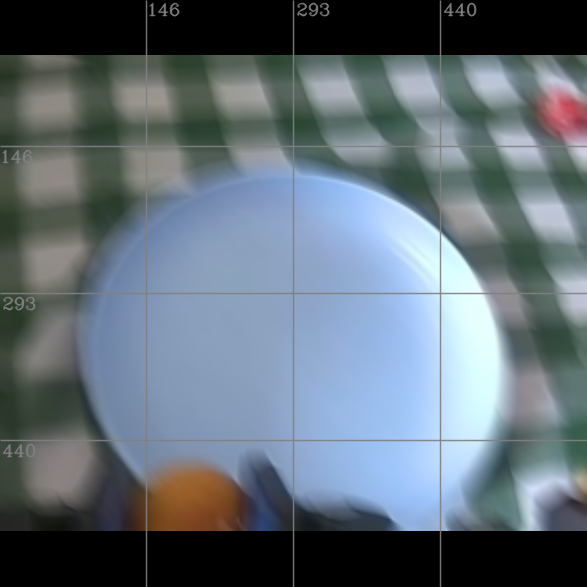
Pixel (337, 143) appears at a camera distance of forty-one centimetres.
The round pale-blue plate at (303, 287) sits thirty-four centimetres from the camera.
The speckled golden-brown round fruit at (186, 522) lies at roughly thirteen centimetres from the camera.
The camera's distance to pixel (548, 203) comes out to forty-two centimetres.
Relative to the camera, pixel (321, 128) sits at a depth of forty-two centimetres.
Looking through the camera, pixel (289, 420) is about thirty-one centimetres away.
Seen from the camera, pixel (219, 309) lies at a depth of thirty-three centimetres.
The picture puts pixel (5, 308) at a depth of thirty-two centimetres.
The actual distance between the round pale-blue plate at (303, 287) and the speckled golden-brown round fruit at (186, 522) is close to twenty-three centimetres.
